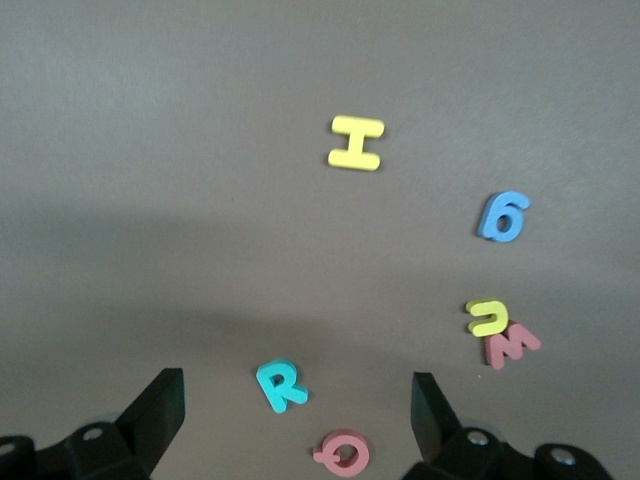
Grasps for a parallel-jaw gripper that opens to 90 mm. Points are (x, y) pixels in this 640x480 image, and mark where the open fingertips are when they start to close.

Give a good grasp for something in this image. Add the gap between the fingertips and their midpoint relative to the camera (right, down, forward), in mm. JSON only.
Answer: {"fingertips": [[474, 285], [507, 374]], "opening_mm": 69, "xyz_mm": [114, 59, 261]}

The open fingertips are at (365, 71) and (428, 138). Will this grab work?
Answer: No

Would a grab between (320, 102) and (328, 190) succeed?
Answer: No

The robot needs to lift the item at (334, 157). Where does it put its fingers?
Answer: [[352, 99], [359, 187]]

